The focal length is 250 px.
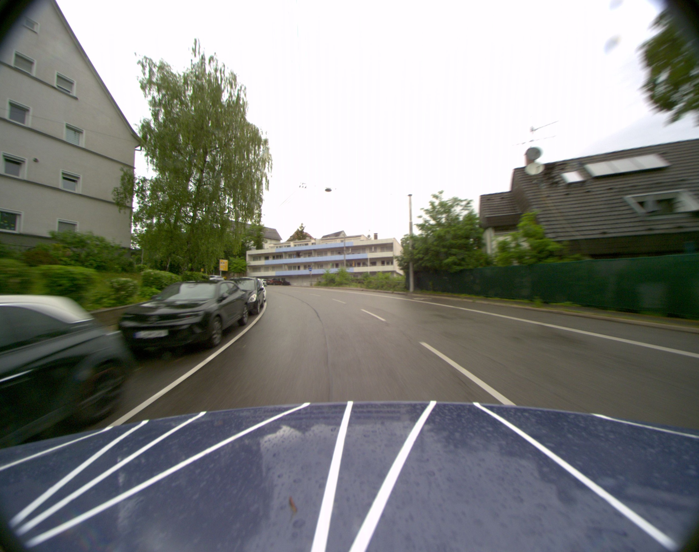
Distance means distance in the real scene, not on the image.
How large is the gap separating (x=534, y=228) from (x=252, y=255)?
60733mm

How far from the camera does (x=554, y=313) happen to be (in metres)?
8.85

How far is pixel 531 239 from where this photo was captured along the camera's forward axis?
13.4m

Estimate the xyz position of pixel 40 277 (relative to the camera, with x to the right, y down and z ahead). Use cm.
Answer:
(-755, -2, 596)

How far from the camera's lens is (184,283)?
560 inches

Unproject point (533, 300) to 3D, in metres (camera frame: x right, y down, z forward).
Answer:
(8.53, 1.04, 11.48)

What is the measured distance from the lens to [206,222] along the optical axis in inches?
631

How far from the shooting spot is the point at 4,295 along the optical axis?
4.76 m

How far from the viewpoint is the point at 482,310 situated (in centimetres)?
1062

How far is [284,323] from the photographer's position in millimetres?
9036

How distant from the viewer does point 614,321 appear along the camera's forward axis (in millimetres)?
7179

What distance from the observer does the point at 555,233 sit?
469 inches

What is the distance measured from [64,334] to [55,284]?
17.9ft

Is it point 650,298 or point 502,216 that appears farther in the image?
point 502,216

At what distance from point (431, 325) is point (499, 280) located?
26.4 feet

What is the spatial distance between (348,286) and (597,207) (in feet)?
81.1

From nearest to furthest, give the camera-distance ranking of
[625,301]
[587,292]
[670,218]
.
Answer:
[625,301]
[587,292]
[670,218]

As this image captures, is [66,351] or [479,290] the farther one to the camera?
[479,290]

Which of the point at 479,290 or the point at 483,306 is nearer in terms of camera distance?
the point at 483,306

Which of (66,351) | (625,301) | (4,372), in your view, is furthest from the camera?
(625,301)

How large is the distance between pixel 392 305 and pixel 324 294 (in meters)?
10.5

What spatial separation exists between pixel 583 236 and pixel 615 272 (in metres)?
3.98

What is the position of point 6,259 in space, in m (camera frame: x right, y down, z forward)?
(-11.06, -0.60, 7.89)
